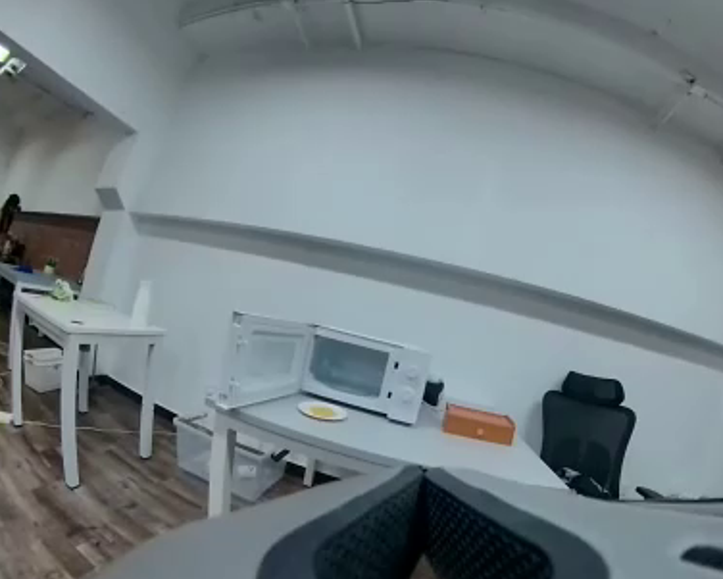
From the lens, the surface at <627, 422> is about 104.2 cm away.
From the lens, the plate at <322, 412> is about 84.5 cm away.
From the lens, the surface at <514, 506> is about 6.0 cm away.
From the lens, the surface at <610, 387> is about 117.7 cm away.
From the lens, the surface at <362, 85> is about 192.3 cm away.
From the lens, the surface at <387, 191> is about 171.8 cm away.
